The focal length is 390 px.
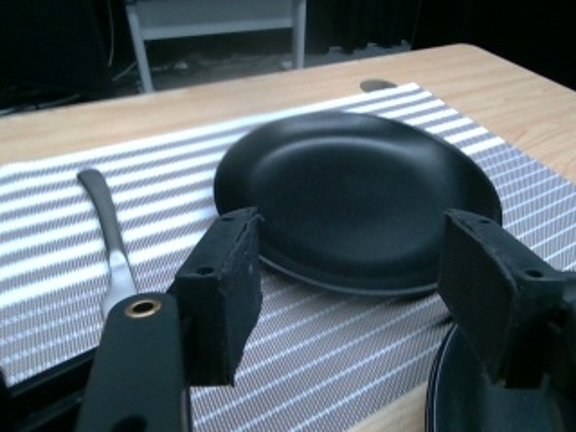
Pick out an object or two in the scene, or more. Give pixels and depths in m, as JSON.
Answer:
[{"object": "metal utensil", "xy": [107, 224], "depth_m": 0.282}, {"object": "striped mat", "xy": [40, 189], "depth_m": 0.313}]

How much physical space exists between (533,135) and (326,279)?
32.8cm

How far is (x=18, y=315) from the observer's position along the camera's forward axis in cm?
23.1

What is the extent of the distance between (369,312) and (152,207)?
178 millimetres

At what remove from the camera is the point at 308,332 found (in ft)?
0.746

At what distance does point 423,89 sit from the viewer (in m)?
0.479

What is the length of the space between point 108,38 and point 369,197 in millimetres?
1747

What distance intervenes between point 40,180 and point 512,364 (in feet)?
1.144

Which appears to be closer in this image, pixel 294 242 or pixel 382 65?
pixel 294 242

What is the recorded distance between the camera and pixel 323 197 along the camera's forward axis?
0.996ft

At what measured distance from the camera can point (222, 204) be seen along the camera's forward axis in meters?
0.268

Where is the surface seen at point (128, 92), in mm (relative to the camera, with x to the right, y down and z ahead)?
(-685, -532, 1731)

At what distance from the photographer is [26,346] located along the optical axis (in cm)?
21.7

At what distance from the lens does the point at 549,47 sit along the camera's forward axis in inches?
46.08

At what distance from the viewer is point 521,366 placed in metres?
0.070

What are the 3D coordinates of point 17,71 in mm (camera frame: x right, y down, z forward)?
(-1009, -541, 1522)

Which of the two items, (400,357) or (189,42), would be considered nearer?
(400,357)
